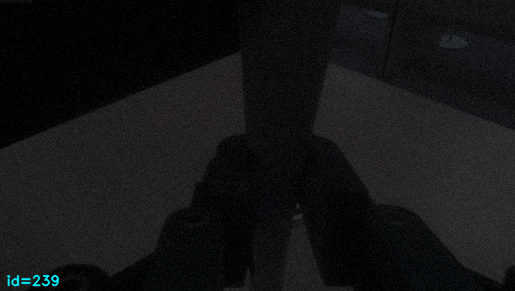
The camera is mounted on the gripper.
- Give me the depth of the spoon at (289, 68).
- 2.5 inches
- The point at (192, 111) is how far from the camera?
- 19.8 inches
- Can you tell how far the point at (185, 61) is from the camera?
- 45.0 inches
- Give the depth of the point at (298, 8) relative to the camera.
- 2.2 inches
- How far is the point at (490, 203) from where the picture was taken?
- 14.2 inches
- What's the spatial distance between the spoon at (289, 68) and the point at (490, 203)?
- 15.0 inches
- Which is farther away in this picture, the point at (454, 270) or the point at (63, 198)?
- The point at (63, 198)
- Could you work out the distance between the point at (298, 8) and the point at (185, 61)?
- 44.9 inches
